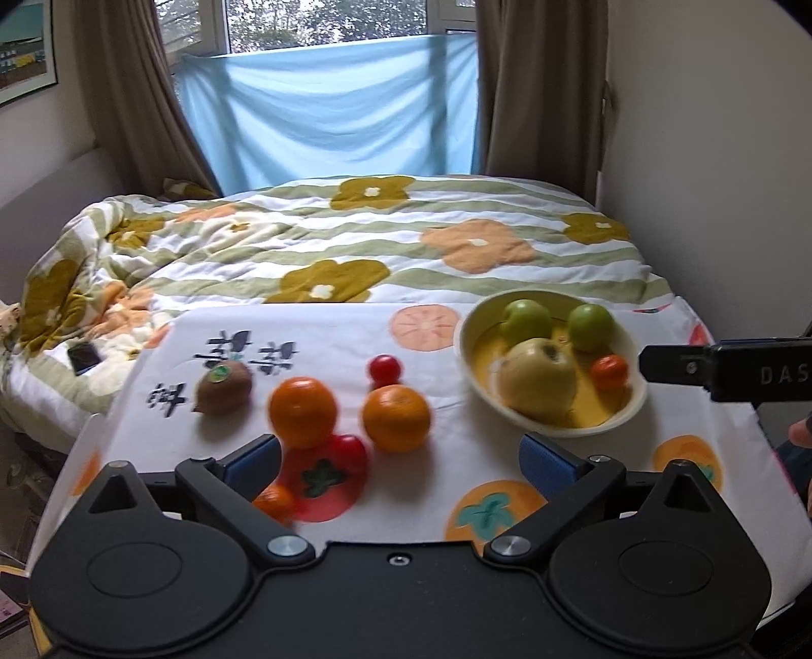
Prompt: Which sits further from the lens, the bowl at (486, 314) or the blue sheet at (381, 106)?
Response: blue sheet

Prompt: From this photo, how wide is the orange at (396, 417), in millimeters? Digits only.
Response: 56

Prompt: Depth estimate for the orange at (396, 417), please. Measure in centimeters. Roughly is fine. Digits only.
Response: 29

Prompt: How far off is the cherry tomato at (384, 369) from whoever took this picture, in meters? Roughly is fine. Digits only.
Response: 0.36

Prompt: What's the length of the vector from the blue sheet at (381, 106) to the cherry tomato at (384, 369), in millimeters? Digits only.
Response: 1460

